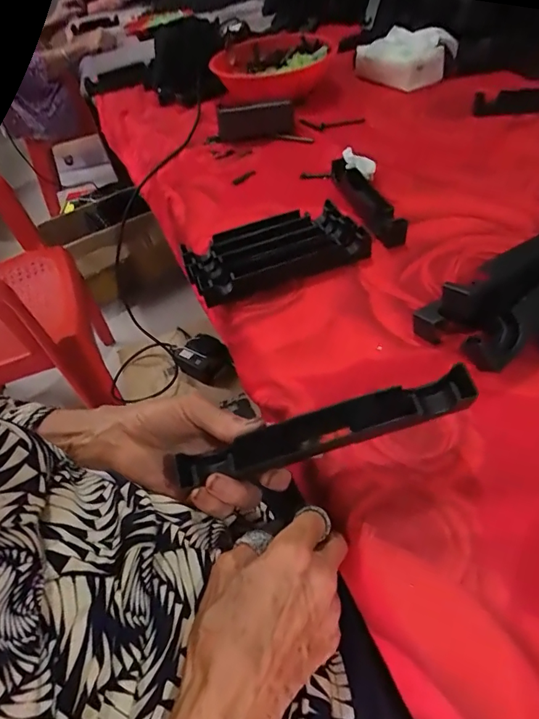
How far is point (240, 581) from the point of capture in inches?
9.89

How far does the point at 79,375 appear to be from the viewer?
76.1cm

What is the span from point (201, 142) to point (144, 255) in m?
0.542

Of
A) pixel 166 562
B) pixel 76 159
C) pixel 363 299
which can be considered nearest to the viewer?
pixel 166 562

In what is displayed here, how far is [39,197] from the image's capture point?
1.639 m

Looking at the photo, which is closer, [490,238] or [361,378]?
[361,378]

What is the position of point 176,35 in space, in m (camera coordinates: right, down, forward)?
(-0.181, -0.633, 0.887)

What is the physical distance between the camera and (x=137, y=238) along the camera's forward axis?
1276 mm

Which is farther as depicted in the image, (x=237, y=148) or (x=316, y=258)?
(x=237, y=148)

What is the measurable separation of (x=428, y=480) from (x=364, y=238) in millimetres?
290

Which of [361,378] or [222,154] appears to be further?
[222,154]

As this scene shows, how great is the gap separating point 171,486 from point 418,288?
12.44 inches

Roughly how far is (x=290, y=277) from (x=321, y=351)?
11.0cm

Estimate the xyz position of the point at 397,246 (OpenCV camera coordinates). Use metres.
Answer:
(0.151, -0.134, 0.537)

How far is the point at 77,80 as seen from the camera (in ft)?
4.530

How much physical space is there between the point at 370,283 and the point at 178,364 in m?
0.451

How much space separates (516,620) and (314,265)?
0.368m

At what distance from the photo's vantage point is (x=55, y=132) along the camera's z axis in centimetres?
146.4

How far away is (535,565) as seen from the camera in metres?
0.268

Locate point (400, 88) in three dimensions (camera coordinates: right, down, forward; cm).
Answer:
(24.4, -50.5, 84.5)

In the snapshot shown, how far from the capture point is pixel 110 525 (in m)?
0.280

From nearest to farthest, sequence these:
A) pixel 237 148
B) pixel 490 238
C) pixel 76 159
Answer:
pixel 490 238 → pixel 237 148 → pixel 76 159

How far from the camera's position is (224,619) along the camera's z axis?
235mm
